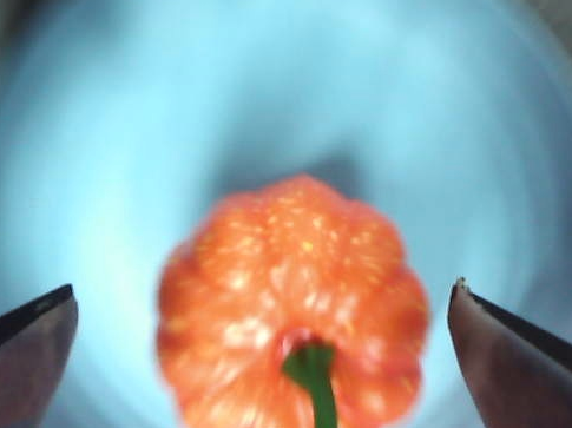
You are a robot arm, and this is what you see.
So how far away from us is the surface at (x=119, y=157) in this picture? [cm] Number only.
19.0
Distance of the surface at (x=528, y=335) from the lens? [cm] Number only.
10.7
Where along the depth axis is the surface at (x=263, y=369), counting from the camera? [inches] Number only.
5.4
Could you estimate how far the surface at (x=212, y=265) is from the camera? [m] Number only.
0.137
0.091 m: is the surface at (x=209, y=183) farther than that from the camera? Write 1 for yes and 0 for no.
1
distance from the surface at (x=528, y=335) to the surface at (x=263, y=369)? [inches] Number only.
2.5
